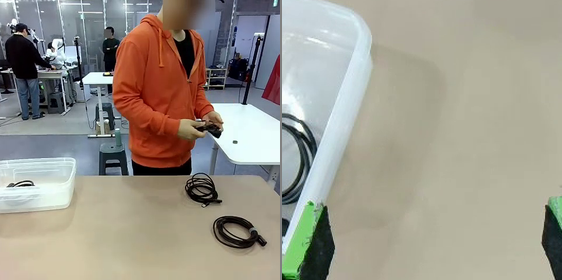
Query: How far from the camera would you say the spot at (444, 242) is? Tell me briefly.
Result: The spot at (444, 242) lies at roughly 49.3 cm from the camera.
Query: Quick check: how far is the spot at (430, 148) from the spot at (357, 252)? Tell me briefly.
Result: As the crow flies, the spot at (430, 148) to the spot at (357, 252) is 17.5 cm.
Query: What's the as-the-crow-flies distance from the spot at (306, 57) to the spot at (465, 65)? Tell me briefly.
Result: The spot at (306, 57) and the spot at (465, 65) are 23.2 cm apart.
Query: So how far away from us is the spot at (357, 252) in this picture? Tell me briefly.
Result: The distance between the lens and the spot at (357, 252) is 50.5 cm.
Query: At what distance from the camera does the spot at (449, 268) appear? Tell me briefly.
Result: Along the camera's viewing axis, the spot at (449, 268) is 48.8 cm out.
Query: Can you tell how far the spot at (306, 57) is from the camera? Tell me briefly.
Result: From the viewpoint of this photo, the spot at (306, 57) is 54.1 cm away.
